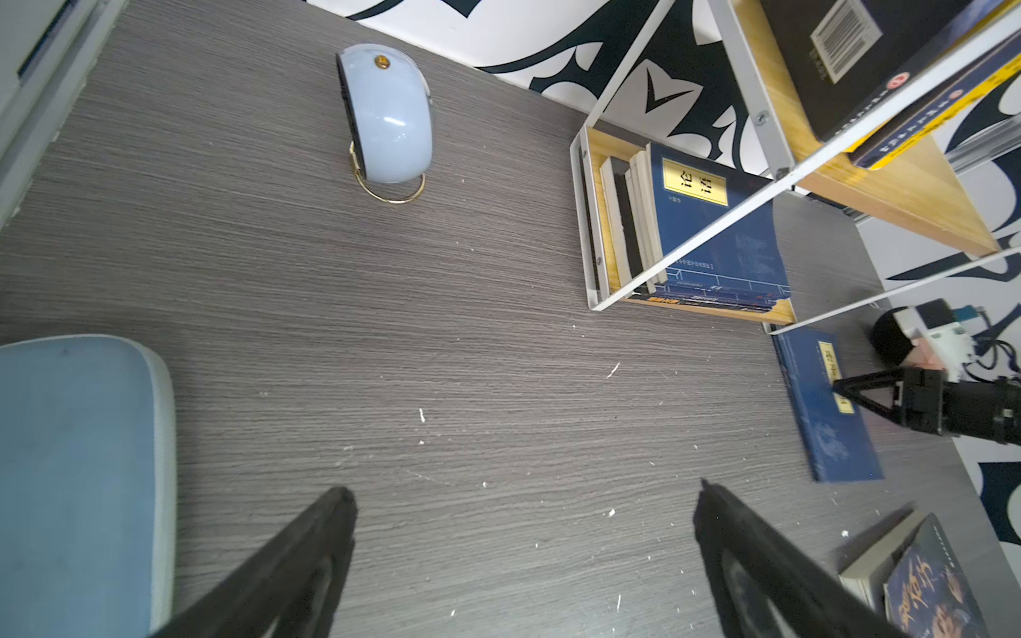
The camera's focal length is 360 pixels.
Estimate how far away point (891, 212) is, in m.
0.240
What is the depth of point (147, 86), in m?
0.266
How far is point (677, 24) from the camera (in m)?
0.434
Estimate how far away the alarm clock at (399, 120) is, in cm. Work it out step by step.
Real span ≈ 5.4 cm
Opposite edges: (350, 127), (431, 116)
Span in pixels = √((431 - 350)² + (127 - 116)²) = 82 px
Distance = focal length × real span / span in pixels = 360 × 5.4 / 82 = 23.7 cm
